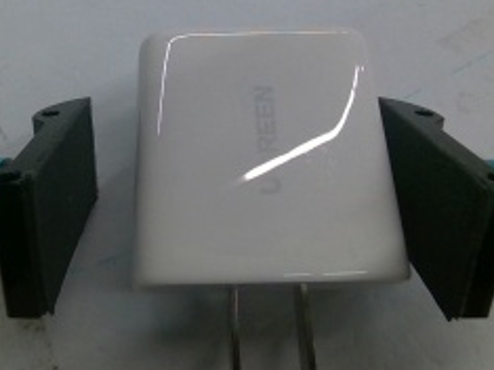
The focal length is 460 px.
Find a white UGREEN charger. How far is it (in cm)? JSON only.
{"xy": [268, 209], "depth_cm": 7.1}
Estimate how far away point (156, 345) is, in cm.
9.5
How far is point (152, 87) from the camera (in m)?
0.08
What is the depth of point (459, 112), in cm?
11.5
